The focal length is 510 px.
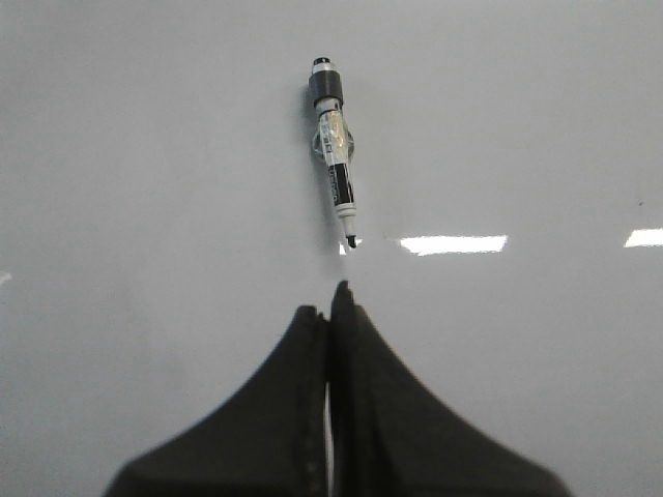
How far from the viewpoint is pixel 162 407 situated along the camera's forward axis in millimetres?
349

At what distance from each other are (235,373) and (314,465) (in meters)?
0.30

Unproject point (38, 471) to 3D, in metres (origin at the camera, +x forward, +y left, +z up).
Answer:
(0.339, 0.195, -0.164)

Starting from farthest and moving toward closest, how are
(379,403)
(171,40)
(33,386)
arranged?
(171,40) > (33,386) > (379,403)

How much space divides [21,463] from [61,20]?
316mm

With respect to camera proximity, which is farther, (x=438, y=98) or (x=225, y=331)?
(x=438, y=98)

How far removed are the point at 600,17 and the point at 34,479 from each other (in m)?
0.53

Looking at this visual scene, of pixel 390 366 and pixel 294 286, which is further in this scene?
pixel 294 286

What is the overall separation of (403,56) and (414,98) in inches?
1.38

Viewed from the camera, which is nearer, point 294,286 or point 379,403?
point 379,403

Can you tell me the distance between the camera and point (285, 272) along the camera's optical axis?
366 millimetres

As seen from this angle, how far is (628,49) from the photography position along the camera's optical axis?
0.40m

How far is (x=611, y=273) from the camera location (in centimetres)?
37.3

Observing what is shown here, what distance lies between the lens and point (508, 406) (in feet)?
1.18

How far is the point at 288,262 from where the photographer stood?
36.7cm

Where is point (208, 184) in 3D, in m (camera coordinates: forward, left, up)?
(0.372, 0.090, 0.030)

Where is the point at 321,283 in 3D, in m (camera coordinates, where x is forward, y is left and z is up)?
(0.366, 0.008, -0.042)

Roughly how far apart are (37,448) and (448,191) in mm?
335

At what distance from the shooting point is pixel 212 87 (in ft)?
1.25

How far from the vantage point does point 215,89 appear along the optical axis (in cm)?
38.2

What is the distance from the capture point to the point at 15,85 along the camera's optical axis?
1.231 feet

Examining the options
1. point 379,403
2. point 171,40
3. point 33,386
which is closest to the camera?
point 379,403

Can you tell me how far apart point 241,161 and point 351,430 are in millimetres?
313
